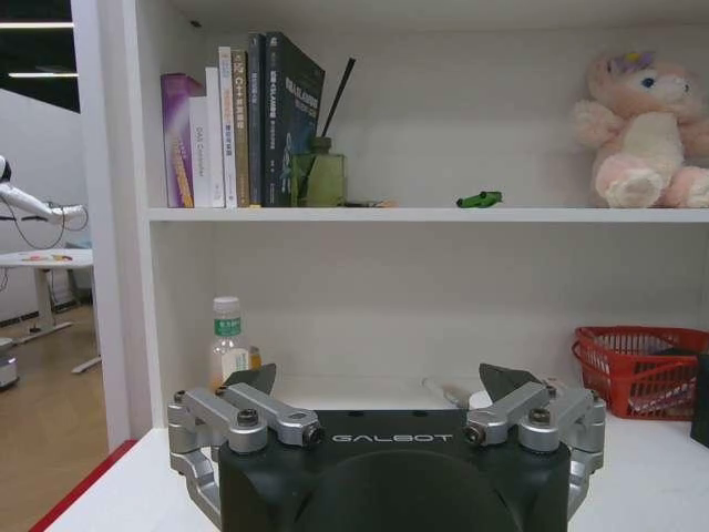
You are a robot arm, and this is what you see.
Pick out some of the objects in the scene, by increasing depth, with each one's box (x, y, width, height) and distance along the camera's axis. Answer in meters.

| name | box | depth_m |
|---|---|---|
| white table | [49, 378, 660, 154] | 0.568 |
| book | [248, 33, 17, 174] | 0.644 |
| book | [232, 50, 18, 157] | 0.652 |
| book | [218, 47, 19, 161] | 0.653 |
| book | [205, 68, 20, 139] | 0.659 |
| book | [161, 73, 42, 135] | 0.671 |
| clear plastic bottle | [209, 296, 40, 94] | 0.683 |
| book | [189, 96, 23, 111] | 0.689 |
| red plastic basket | [573, 327, 136, 93] | 0.696 |
| pink plush toy | [573, 52, 136, 155] | 0.706 |
| book | [263, 32, 62, 175] | 0.713 |
| green glass bottle | [291, 137, 56, 70] | 0.734 |
| green toy | [456, 191, 46, 17] | 0.734 |
| white table | [0, 248, 101, 126] | 2.943 |

